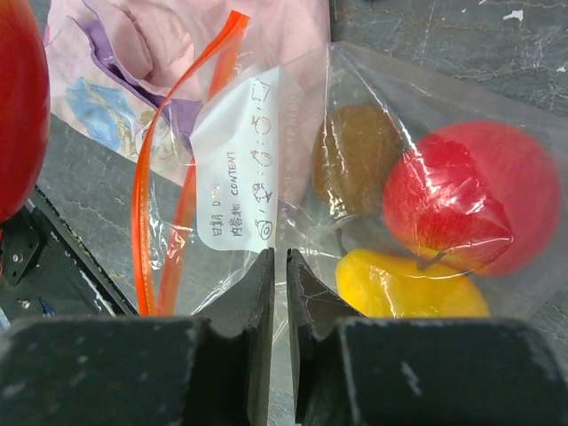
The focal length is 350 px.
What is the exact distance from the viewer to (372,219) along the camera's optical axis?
224 millimetres

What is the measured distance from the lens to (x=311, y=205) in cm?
25.4

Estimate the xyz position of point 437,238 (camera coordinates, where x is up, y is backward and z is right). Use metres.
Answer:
(-0.011, -0.153, 0.068)

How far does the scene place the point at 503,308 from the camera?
0.201 metres

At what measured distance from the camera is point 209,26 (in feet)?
0.876

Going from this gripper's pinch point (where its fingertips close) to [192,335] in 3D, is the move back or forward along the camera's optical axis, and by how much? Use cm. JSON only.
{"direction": "back", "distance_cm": 11.3}

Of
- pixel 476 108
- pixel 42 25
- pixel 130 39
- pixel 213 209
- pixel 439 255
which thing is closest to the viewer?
pixel 439 255

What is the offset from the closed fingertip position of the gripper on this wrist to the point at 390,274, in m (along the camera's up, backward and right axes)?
(-0.014, -0.025, 0.055)

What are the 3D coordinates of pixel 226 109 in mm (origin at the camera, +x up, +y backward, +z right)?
(54, -180, -30)

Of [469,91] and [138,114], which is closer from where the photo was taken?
[469,91]

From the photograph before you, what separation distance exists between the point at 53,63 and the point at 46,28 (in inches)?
5.19

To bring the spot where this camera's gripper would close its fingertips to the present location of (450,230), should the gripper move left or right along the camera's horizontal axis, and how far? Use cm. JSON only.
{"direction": "right", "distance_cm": 7.3}

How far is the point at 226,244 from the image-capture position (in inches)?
7.40

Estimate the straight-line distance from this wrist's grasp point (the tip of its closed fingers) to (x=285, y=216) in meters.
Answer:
0.111

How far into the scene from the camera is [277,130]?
178 millimetres

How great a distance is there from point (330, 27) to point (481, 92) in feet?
0.388

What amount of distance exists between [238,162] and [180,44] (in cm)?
18.6

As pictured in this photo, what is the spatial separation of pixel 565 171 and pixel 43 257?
47.4cm

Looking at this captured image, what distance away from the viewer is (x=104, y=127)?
0.353m

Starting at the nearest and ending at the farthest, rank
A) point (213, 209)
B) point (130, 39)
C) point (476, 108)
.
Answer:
point (213, 209) < point (476, 108) < point (130, 39)

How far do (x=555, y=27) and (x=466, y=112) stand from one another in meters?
0.067

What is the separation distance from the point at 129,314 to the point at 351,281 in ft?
0.757

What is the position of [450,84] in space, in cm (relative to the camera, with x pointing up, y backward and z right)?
(8.6, -22.9, 11.1)

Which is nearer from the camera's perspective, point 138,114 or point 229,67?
point 229,67

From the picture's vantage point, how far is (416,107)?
0.236m

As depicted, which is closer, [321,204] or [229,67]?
[229,67]

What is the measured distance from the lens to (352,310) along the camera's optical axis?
8.5 cm
